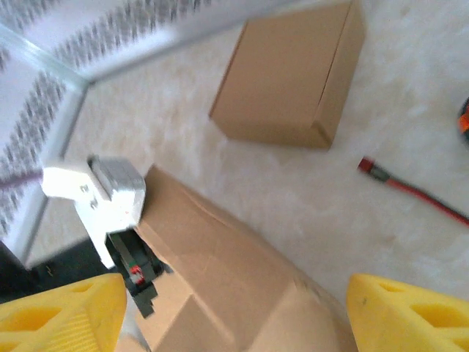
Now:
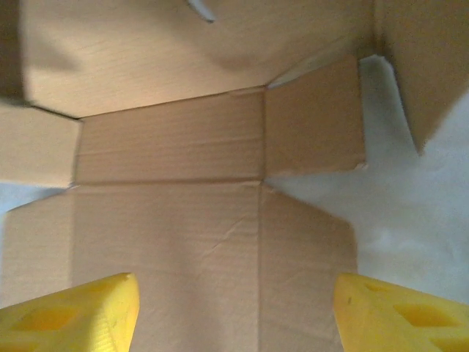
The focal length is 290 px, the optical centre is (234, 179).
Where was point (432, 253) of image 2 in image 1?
out of view
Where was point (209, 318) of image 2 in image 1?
out of view
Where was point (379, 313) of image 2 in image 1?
on the gripper
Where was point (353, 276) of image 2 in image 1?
on the gripper
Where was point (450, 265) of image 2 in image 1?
out of view
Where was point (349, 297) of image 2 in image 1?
on the gripper
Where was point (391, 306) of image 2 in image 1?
on the gripper
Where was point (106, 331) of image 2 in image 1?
on the gripper
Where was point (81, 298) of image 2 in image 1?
on the gripper
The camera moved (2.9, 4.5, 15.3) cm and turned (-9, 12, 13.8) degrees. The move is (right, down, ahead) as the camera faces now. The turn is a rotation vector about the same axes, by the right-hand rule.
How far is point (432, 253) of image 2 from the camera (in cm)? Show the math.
Match in image 1: out of view, so can't triangulate
Estimated depth ≈ 11.5 cm
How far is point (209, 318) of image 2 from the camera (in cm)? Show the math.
Match in image 1: out of view, so can't triangulate
Estimated depth ≈ 15.4 cm
